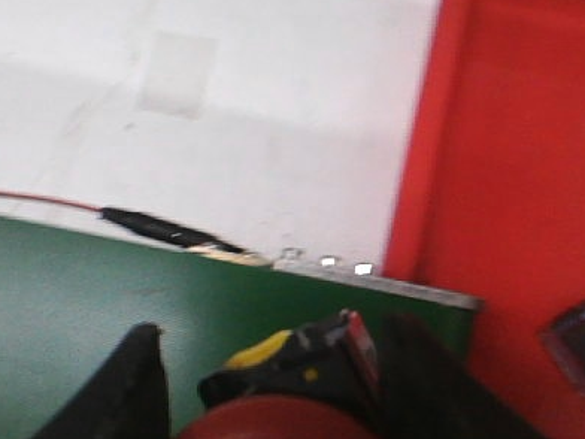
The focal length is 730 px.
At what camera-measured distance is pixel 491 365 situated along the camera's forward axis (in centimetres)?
33.2

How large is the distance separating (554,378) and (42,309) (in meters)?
0.219

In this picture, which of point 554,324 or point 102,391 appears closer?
point 102,391

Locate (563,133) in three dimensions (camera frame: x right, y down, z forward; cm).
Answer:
(12.7, -4.1, 35.1)

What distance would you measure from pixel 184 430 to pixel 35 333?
0.177 metres

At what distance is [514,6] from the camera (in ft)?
1.179

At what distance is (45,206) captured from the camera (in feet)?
1.075

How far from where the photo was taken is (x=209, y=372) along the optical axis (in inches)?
10.25

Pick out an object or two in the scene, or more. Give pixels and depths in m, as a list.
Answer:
- red tray [569, 121]: 0.352 m

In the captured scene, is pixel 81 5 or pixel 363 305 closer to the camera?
pixel 363 305

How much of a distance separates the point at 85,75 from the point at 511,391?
0.785 feet

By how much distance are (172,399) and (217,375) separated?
0.509 feet

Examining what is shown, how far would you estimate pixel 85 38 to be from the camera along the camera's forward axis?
34.3 centimetres

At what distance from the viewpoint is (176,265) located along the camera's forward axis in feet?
0.867

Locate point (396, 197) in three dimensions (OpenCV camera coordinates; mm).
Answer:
(43, -9, 309)

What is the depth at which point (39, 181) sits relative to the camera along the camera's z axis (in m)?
0.329

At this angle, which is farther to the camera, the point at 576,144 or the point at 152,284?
the point at 576,144

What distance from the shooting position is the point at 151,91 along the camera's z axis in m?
0.341
